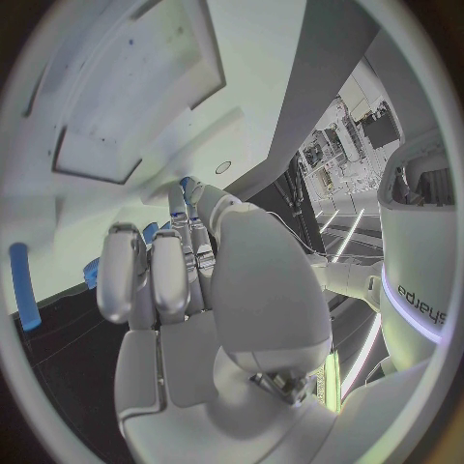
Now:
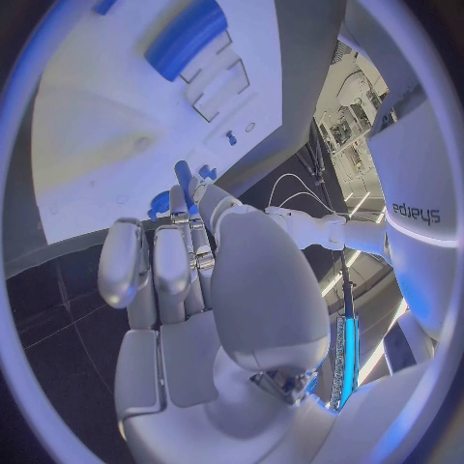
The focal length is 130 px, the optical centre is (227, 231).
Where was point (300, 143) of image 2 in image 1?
[280, 172]
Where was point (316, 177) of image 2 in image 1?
[294, 208]
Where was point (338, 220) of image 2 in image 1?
[320, 262]
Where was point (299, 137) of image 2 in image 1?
[281, 168]
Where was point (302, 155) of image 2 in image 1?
[280, 184]
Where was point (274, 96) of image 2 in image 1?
[268, 120]
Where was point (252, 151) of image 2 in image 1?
[225, 190]
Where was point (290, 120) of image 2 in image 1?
[278, 152]
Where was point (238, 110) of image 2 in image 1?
[203, 142]
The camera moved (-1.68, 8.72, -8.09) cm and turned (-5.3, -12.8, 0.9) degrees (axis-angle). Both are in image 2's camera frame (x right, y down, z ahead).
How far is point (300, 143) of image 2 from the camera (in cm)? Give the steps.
Same point in image 1: (280, 172)
Lens distortion: too large to triangulate
Estimated depth ≈ 51.1 cm
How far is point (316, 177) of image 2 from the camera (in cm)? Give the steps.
Same point in image 1: (294, 208)
Lens distortion: too large to triangulate
Estimated depth ≈ 62.0 cm
